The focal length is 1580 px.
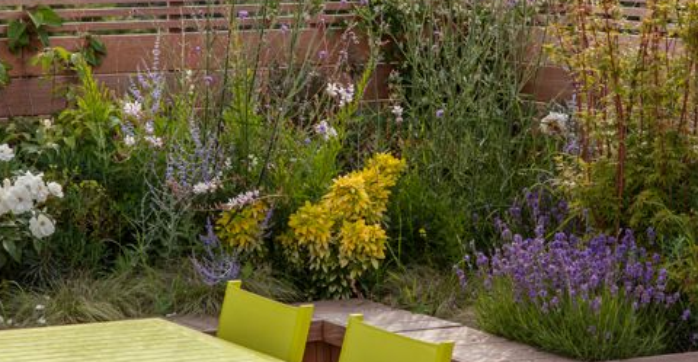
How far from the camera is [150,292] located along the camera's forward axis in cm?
619

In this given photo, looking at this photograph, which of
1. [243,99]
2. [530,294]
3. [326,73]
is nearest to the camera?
[530,294]

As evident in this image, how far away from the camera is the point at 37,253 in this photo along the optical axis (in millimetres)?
6265

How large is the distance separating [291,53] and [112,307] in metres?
1.58

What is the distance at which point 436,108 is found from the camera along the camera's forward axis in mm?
7288

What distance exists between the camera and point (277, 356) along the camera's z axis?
424 centimetres

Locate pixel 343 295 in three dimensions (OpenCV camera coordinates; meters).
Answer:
(-0.02, 0.47, 6.48)

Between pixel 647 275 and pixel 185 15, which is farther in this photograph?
pixel 185 15

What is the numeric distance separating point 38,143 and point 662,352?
3010 millimetres

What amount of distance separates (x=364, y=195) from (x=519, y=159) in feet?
3.83

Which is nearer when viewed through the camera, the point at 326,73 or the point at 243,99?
the point at 243,99

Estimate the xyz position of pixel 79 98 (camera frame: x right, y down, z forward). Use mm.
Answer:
(-1264, -388, 7351)

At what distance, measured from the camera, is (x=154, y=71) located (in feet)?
23.2

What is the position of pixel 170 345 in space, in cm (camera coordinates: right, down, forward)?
(-50, 46, 443)

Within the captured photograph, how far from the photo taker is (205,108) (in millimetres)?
6748

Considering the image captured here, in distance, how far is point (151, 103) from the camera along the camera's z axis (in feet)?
23.3

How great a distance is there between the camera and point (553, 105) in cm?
750

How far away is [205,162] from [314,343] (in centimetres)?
96

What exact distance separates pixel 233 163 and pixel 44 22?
4.90 feet

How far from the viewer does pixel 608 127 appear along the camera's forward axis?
6360 mm

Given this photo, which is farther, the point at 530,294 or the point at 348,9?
the point at 348,9

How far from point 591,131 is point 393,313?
1.10 metres

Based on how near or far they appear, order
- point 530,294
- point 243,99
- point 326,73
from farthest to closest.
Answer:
point 326,73, point 243,99, point 530,294
